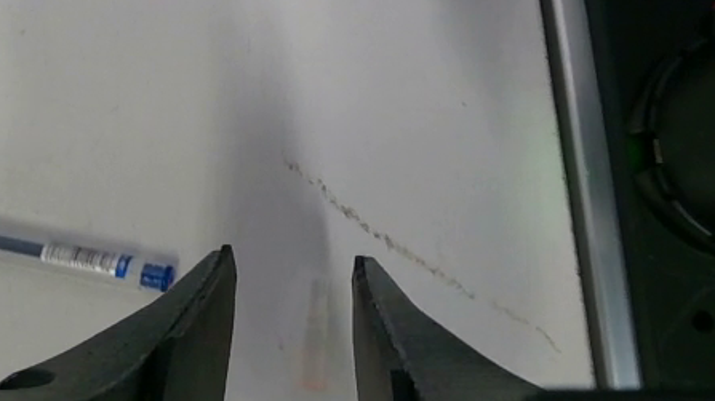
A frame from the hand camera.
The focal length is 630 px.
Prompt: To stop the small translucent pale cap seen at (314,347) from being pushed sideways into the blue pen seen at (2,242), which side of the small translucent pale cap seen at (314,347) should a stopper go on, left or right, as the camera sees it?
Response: left

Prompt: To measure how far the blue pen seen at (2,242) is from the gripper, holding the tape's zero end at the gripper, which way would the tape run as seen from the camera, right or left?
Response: left

